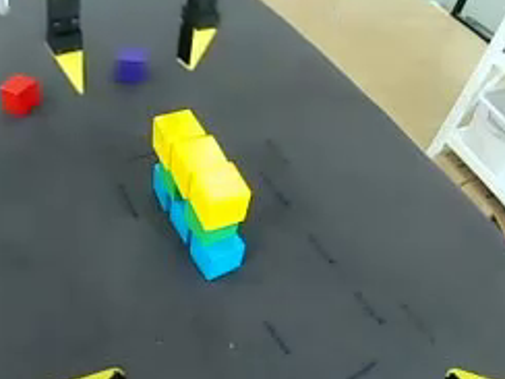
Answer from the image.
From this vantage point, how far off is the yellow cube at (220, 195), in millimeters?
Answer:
It's about 276 mm away.
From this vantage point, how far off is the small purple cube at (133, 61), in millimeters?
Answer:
It's about 439 mm away.
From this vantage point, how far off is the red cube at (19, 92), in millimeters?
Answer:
It's about 365 mm away.
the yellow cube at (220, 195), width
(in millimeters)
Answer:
roughly 39 mm
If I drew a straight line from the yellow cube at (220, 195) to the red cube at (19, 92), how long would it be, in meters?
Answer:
Around 0.276 m.
